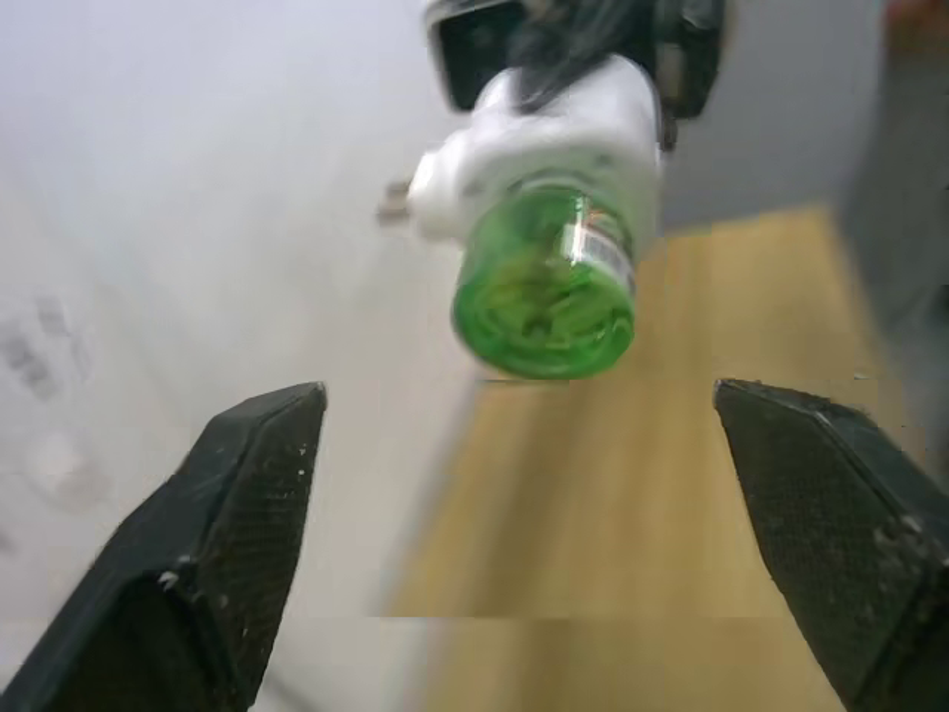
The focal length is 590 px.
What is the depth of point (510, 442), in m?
0.428
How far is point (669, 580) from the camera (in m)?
0.285
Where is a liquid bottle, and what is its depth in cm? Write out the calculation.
Position in the image: (543, 294)
Opposite edges: (543, 189), (543, 378)
Span in the image = 378 - 189 = 189 px
Physical span ≈ 4.6 cm
Depth = focal length * physical span / span in the image = 590 * 4.6 / 189 = 14.4 cm
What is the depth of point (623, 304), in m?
0.131
